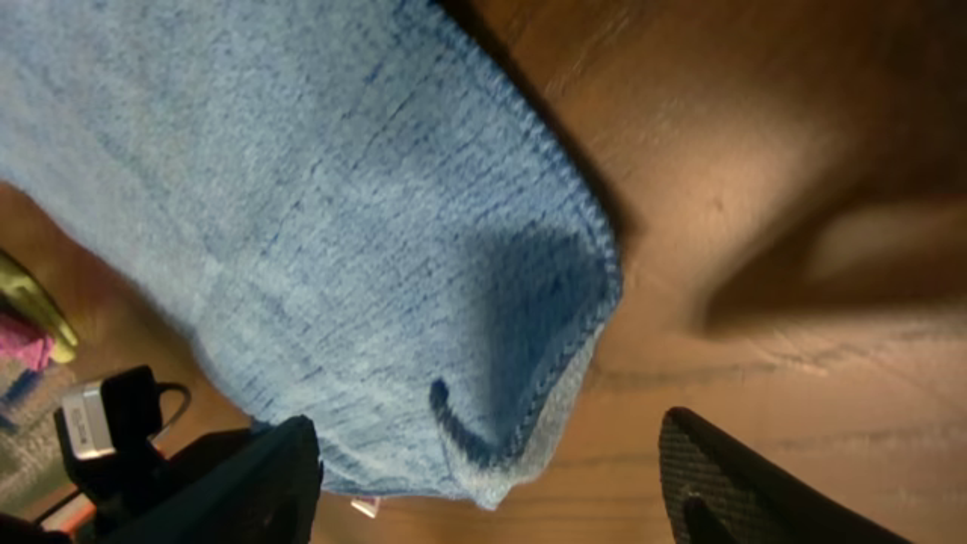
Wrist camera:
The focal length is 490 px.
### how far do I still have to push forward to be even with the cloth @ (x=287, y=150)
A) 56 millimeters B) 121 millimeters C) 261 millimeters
A

